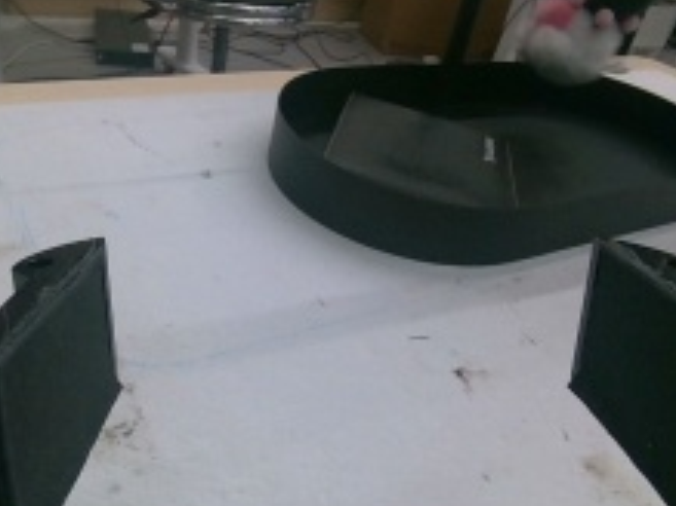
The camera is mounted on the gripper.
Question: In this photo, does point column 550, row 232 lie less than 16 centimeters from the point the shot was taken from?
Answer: Nope

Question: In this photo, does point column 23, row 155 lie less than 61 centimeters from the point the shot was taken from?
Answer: Yep

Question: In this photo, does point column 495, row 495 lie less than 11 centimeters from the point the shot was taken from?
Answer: Nope

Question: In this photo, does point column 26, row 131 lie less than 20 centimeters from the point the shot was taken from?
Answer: Nope

